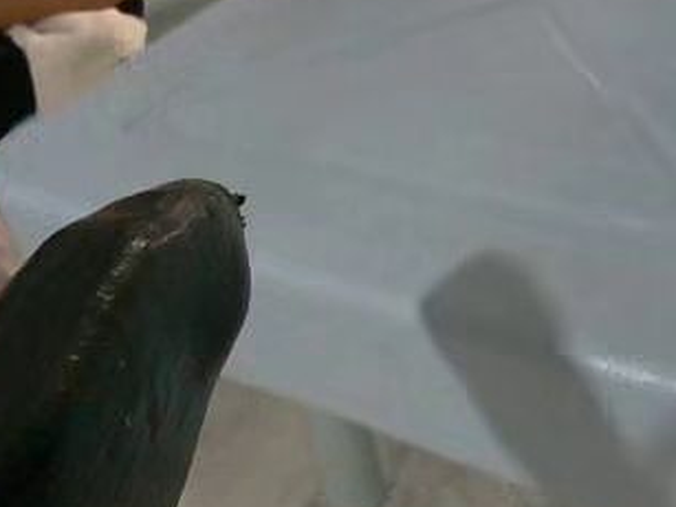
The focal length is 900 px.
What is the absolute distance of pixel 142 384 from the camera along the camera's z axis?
0.077 m

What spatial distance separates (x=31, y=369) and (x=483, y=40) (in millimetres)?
191

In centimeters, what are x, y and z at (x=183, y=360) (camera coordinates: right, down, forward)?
(-1.4, 1.0, 8.8)

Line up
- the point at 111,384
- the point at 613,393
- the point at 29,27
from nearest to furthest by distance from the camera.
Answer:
the point at 111,384
the point at 613,393
the point at 29,27

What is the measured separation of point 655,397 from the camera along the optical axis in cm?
13.9

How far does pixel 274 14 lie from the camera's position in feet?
0.908

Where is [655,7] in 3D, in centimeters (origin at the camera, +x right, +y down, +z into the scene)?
(8.8, -6.8, 23.6)

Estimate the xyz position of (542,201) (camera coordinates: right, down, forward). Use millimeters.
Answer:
(42, -10, 180)

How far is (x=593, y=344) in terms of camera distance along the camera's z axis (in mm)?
147

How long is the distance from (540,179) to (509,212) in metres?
0.013

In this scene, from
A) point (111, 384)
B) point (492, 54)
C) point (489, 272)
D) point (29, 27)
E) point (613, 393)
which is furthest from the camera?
point (29, 27)

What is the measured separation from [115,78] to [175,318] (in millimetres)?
188

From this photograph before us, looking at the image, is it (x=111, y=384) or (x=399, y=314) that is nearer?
(x=111, y=384)

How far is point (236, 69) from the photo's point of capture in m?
0.250

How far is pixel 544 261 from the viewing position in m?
0.165

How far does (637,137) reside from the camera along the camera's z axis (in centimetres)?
19.0

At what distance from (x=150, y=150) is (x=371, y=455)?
0.782m

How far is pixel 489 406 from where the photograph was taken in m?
0.158

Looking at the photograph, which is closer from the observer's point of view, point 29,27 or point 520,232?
point 520,232

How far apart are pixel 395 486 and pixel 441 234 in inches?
35.15

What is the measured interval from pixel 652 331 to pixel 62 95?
29.00 inches

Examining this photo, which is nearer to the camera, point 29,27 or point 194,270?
point 194,270

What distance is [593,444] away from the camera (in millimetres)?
149
